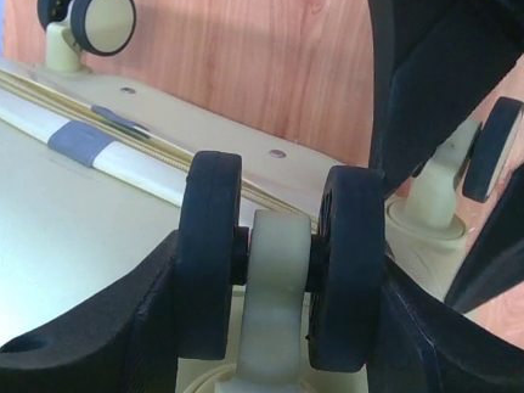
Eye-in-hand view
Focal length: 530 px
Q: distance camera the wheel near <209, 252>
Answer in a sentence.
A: From the viewpoint of this photo, the wheel near <209, 252> is 11.7cm away.
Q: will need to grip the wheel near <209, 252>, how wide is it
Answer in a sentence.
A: To grasp the wheel near <209, 252>, the gripper must open about 1.3cm.
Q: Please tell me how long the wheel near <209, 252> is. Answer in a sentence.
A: The maximum extent of the wheel near <209, 252> is roughly 5.0cm.
